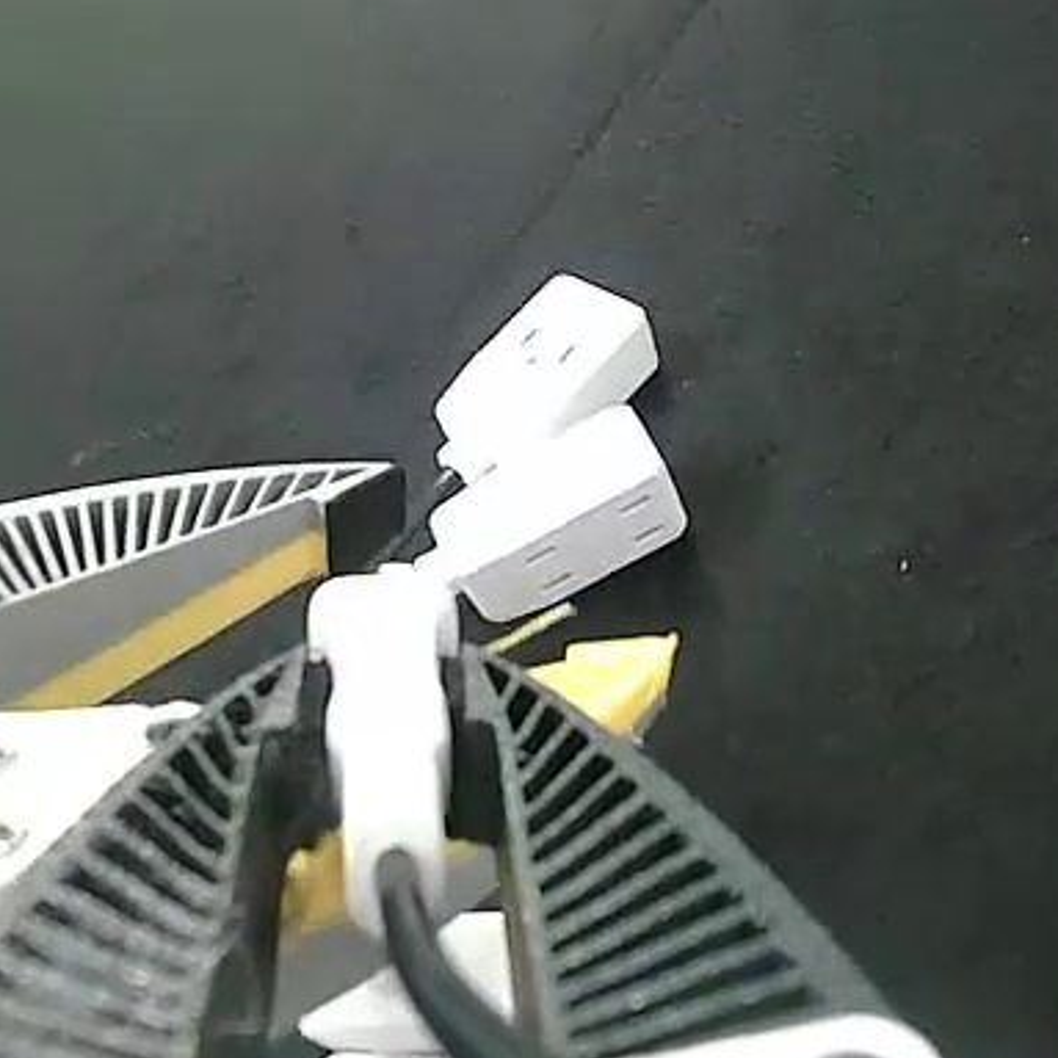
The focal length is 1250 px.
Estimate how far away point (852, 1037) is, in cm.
7.9
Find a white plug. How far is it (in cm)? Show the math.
Location: (573, 354)
Opposite edges: (456, 470), (626, 300)
Span in pixels = √((626 − 456)² + (470 − 300)²) = 240 px
Actual span ≈ 5.6 cm
Distance = focal length × actual span ÷ span in pixels = 1250 × 5.6 ÷ 240 = 29.2 cm
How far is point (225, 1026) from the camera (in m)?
0.089
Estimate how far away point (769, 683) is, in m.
0.246
